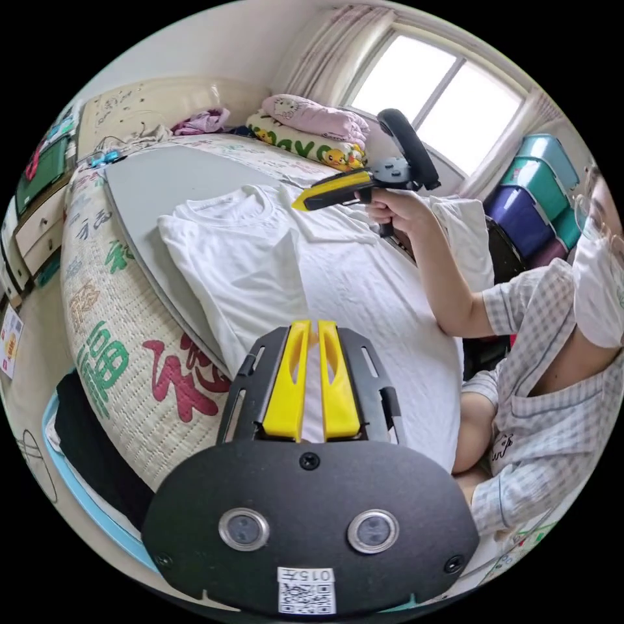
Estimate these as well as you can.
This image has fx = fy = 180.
Point (162, 325) vs point (446, 378), which is nearer the lens? -> point (162, 325)
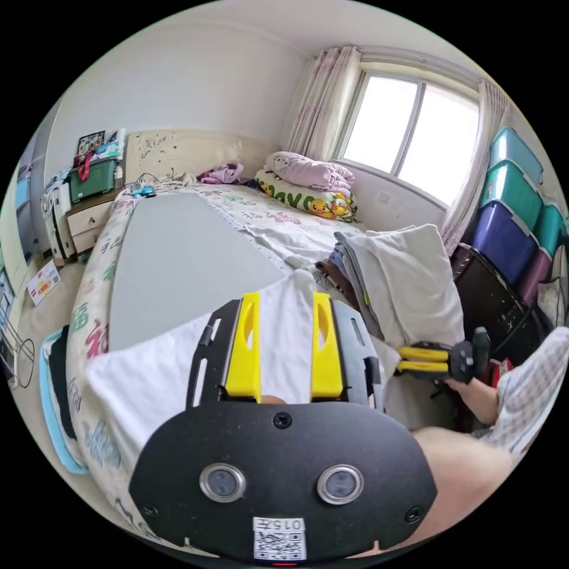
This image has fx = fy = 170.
Point (214, 296) vs point (374, 192), which is nearer the lens? -> point (214, 296)
